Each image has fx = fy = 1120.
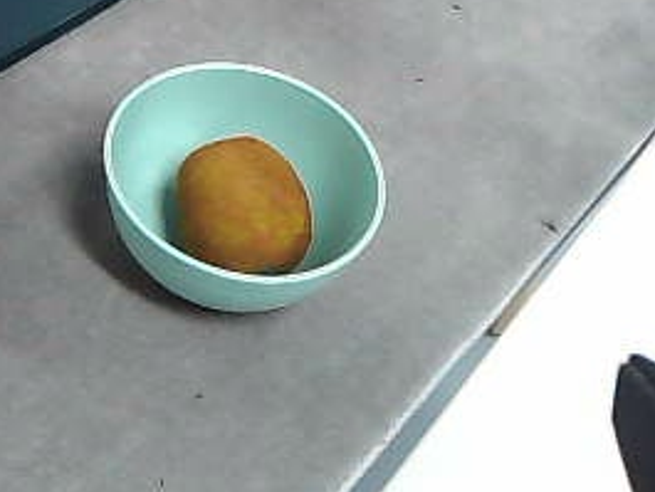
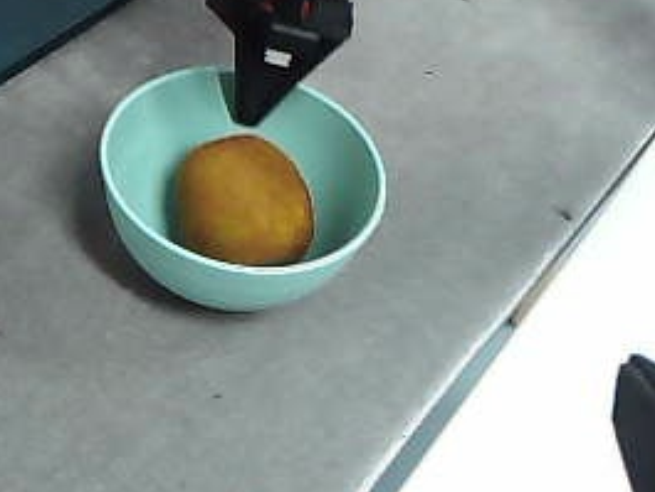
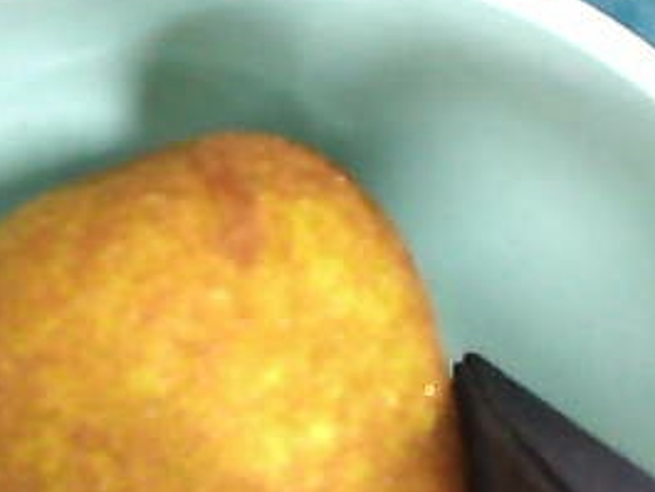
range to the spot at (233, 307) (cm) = 11
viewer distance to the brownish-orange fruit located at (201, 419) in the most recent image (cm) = 11
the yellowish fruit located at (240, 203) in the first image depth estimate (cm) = 46
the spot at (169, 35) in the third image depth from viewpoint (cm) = 12
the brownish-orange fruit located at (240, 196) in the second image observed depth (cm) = 46
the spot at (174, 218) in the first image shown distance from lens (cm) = 50
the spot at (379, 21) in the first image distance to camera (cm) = 63
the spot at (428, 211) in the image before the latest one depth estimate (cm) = 55
